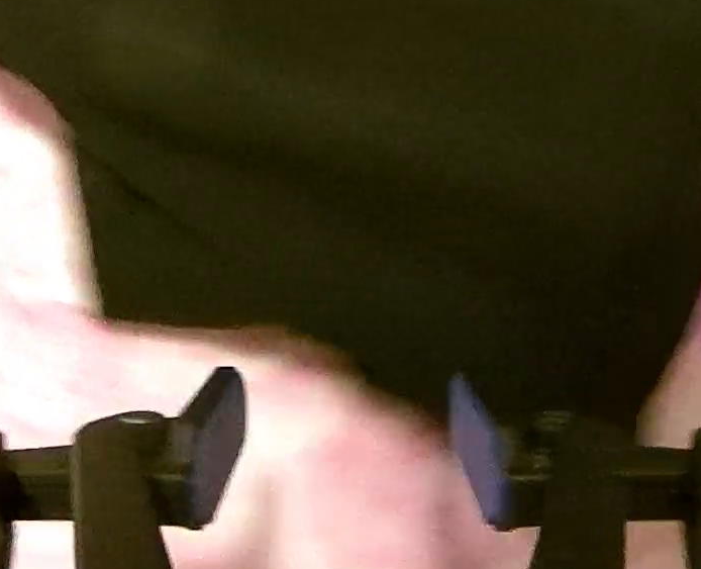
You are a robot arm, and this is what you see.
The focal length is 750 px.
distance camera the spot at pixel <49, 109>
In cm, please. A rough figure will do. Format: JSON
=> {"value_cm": 31}
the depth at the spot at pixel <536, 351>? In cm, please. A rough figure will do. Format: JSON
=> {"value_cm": 26}
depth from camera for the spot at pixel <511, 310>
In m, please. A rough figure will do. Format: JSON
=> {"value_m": 0.26}
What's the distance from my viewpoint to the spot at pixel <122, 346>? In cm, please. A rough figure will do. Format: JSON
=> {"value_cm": 27}
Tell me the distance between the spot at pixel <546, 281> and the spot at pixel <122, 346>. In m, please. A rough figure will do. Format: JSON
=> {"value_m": 0.16}
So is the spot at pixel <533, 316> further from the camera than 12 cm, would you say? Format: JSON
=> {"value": true}
